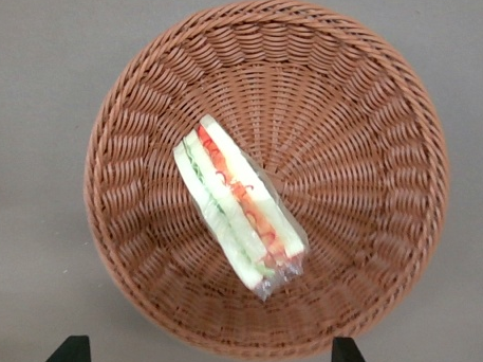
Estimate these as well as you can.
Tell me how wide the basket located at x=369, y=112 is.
288 mm

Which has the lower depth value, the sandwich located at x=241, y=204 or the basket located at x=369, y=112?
the sandwich

